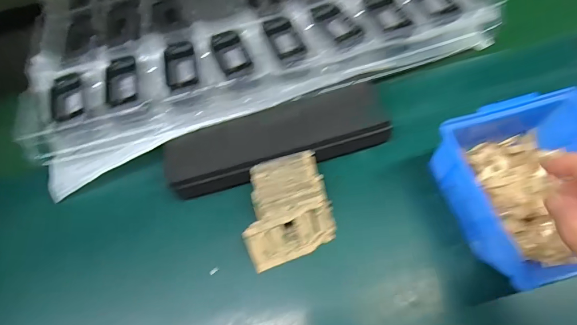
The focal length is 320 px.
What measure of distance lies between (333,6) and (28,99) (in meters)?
0.337

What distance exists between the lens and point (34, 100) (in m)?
0.326

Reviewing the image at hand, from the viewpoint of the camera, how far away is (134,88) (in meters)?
0.327

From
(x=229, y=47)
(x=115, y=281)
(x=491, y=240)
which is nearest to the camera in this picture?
(x=491, y=240)

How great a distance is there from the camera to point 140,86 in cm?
32.6

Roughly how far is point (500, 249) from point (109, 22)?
1.482 feet

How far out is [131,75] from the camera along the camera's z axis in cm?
33.6

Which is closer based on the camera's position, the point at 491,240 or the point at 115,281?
the point at 491,240

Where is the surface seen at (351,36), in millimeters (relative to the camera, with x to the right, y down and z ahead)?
(67, -132, 336)

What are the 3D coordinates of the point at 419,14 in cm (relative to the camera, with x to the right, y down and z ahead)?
(14.0, -15.8, 34.2)

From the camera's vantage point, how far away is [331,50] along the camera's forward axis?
33.4 centimetres

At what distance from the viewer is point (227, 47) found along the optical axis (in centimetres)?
34.3

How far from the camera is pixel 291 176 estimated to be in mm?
294

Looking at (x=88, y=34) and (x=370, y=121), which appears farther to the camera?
(x=88, y=34)

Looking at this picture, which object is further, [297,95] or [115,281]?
[115,281]

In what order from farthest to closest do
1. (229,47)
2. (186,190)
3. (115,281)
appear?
(115,281), (229,47), (186,190)

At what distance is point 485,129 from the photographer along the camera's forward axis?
30.2cm

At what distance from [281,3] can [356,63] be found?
0.120 m

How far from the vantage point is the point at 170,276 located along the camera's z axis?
1.369 ft

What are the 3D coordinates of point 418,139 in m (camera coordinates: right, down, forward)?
(0.138, -0.024, 0.340)

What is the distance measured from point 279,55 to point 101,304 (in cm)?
35.0

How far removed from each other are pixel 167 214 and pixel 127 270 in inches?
3.19

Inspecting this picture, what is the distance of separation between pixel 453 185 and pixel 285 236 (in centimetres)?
15.2
